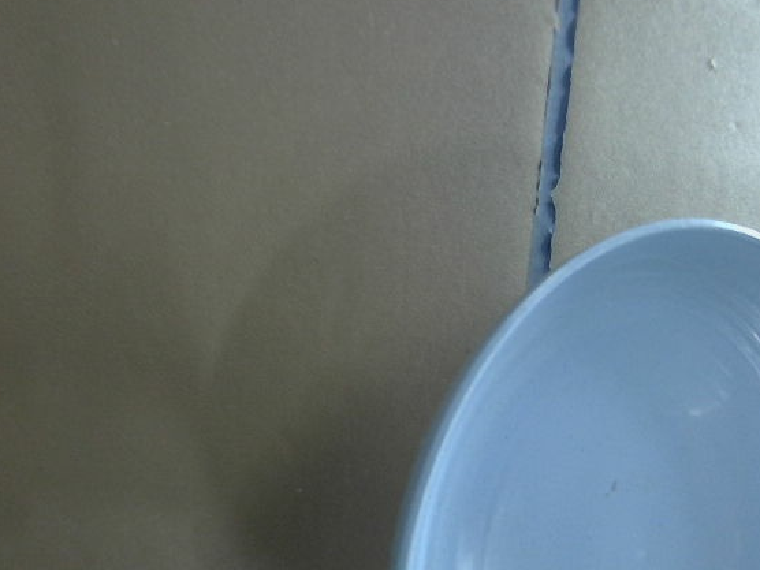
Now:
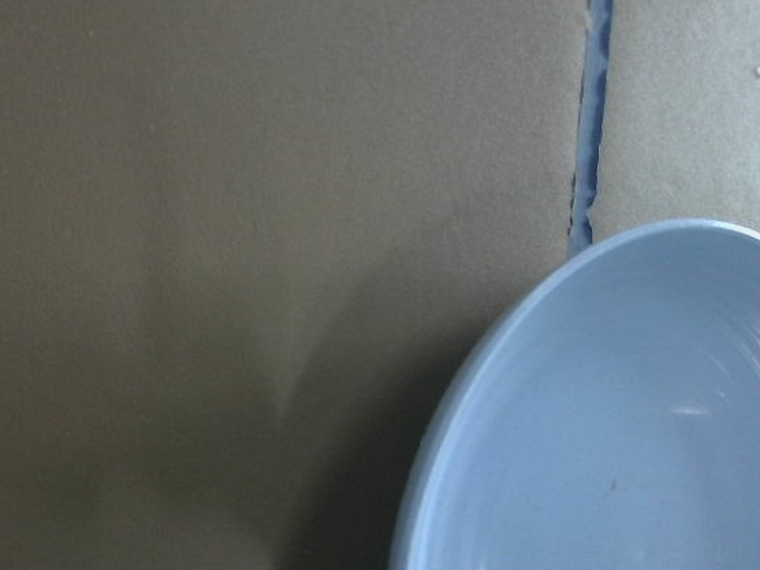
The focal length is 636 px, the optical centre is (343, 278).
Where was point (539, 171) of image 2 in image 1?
[508, 157]
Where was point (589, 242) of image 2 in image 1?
[553, 222]
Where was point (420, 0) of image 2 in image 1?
[404, 5]
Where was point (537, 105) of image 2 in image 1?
[508, 98]
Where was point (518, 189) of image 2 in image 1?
[490, 173]
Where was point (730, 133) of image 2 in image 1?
[684, 120]
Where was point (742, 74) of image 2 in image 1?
[697, 66]
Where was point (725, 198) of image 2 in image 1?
[677, 179]
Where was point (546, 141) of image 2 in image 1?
[515, 130]
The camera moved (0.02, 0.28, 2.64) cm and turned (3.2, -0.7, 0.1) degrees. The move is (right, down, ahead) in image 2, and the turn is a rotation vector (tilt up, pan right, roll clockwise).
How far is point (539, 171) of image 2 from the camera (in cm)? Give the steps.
Same point in image 1: (508, 157)
Lens distortion: small
Without the rotation = (508, 157) rotated by (-3.2, 0.7, -0.1) degrees = (515, 193)
Disparity in x = 515 − 539 = -24 px
Pixels from centre = 515 − 343 = 172 px
Depth = (focal length × move right − pixels from centre × move ahead) / disparity = (636 × 0.02 − 172 × 2.64) / (-24) = (12.72 − 454.08) / (-24) = -441.36 / (-24) = 18.4 cm
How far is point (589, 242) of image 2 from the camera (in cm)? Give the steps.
Same point in image 1: (553, 222)
Lens distortion: small
Without the rotation = (553, 222) rotated by (-3.2, 0.7, -0.1) degrees = (561, 257)
Disparity in x = 561 − 589 = -28 px
Pixels from centre = 561 − 343 = 218 px
Depth = (focal length × move right − pixels from centre × move ahead) / disparity = (636 × 0.02 − 218 × 2.64) / (-28) = (12.72 − 575.52) / (-28) = -562.8 / (-28) = 20.1 cm
